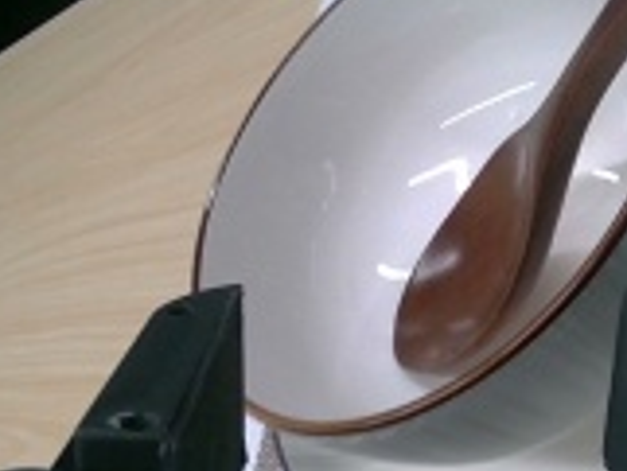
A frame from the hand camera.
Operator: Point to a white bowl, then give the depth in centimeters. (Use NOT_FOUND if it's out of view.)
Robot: x=360, y=188, 20.5 centimetres
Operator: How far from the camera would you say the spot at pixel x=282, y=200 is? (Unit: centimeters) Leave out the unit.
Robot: 20.1
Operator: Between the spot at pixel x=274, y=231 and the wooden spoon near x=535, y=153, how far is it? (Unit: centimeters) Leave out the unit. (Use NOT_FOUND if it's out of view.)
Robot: 6.7
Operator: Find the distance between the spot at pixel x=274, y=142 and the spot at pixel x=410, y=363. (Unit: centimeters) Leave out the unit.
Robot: 6.3
